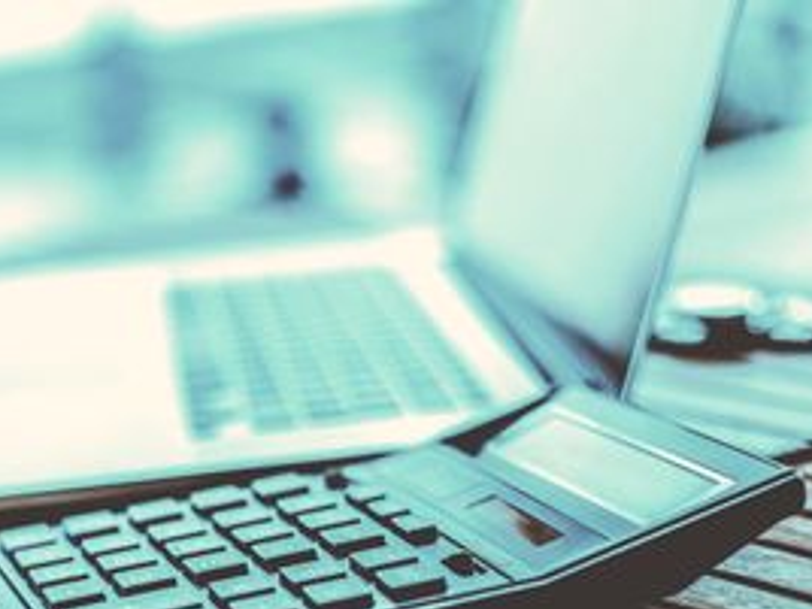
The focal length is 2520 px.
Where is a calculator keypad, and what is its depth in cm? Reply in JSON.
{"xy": [231, 565], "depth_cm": 55.5}
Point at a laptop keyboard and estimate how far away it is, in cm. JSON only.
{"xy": [310, 352], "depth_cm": 74.7}
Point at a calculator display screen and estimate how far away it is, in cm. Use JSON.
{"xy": [607, 468], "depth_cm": 57.6}
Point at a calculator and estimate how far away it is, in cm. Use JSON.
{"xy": [371, 555], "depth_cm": 55.6}
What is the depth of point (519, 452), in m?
0.60
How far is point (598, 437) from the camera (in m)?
0.59
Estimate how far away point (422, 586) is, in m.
0.54
